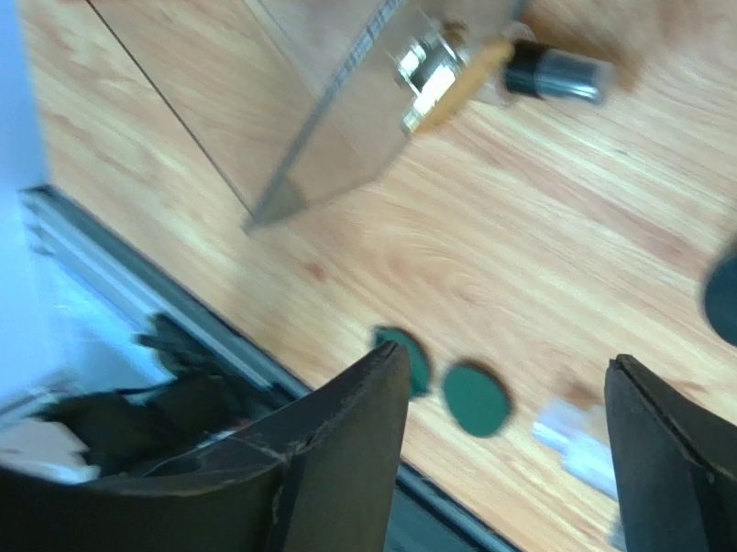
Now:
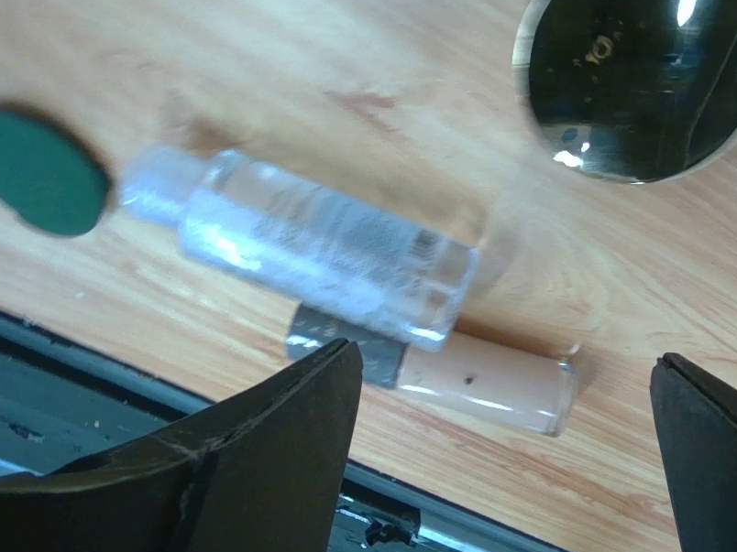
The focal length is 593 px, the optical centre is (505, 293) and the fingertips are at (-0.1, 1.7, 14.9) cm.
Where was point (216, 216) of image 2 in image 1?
[589, 449]
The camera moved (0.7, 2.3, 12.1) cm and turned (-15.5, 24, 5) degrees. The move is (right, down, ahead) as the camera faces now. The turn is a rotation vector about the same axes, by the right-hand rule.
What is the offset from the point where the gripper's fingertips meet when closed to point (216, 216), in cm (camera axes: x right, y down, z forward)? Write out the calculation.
Match in image 1: (589, 449)
Lens distortion: small
With the camera's turn undone = (589, 449) rotated by (15.5, -24, -5) degrees = (342, 288)
Parallax in x = 342 - 216 = 126 px
Pixels from centre = 342 - 505 = -163 px
Depth = (focal length · move right - pixels from centre · move ahead) / parallax = (593 · 0.7 - (-163) · 12.1) / 126 = (415.1 - (-1972.3)) / 126 = 2387.4 / 126 = 18.9 cm
Right of the camera = (x - centre x) · depth / focal length = (216 - 505) · 18.9 / 593 = -9.2 cm
Down from the camera = (y - centre y) · depth / focal length = (216 - 293) · 18.9 / 593 = -2.5 cm
From the fingertips = (right, down, depth) - fingertips = (-9.2, -2.5, 18.9) - (-0.1, 1.7, 14.9) = (-9.1, -4.2, 4.0) cm
Between the fingers? no
